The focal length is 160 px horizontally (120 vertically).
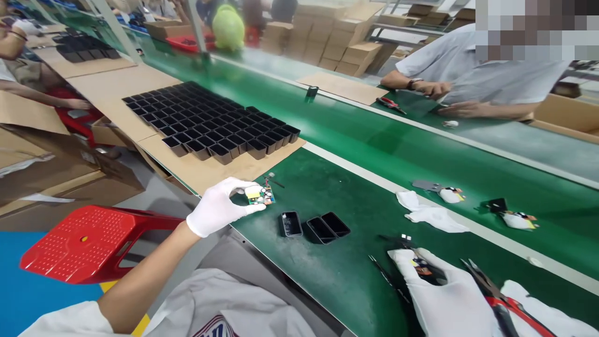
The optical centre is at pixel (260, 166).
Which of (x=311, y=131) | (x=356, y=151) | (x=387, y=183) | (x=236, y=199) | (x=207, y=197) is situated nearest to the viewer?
(x=207, y=197)

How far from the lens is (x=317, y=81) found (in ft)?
2.692

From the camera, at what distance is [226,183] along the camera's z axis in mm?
297

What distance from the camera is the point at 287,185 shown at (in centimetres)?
40.1

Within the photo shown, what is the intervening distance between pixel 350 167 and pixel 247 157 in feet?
0.973

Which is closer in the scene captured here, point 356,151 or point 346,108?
point 356,151

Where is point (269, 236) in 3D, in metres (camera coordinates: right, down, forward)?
(0.020, 0.198, 0.333)

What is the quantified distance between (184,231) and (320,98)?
2.716 feet

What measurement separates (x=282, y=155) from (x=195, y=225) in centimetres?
32.2

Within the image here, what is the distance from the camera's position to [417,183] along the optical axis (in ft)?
1.380

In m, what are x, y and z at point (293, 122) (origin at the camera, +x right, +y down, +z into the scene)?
(0.137, -0.249, 0.653)

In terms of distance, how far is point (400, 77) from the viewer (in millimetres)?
789

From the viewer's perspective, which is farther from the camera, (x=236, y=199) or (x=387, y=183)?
(x=387, y=183)

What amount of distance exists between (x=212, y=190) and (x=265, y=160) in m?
0.207

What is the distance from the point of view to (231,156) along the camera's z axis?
438 mm

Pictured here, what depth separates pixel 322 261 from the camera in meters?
0.296

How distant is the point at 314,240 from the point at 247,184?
0.669ft

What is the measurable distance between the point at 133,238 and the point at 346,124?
3.352ft

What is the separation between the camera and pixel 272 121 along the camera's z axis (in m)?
0.489

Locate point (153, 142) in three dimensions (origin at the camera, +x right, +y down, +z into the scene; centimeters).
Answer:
(-33.8, -10.0, 48.8)

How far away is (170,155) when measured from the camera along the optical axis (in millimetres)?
452

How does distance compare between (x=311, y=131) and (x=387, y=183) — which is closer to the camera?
(x=387, y=183)

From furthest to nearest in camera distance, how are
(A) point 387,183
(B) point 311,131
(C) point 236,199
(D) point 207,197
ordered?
(B) point 311,131 → (A) point 387,183 → (C) point 236,199 → (D) point 207,197
